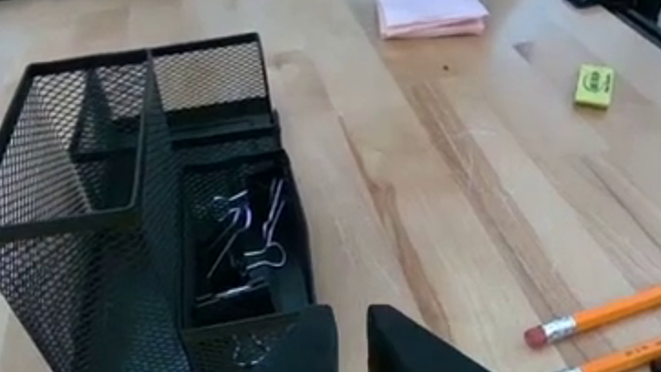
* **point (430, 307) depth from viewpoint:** 266 millimetres
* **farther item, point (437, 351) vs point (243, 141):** Point (243, 141)
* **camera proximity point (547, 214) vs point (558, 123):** Point (547, 214)
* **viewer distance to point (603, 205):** 312 millimetres
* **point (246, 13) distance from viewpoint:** 511 millimetres
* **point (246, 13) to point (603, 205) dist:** 331 millimetres
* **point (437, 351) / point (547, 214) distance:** 245 millimetres
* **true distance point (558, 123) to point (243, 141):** 193 millimetres
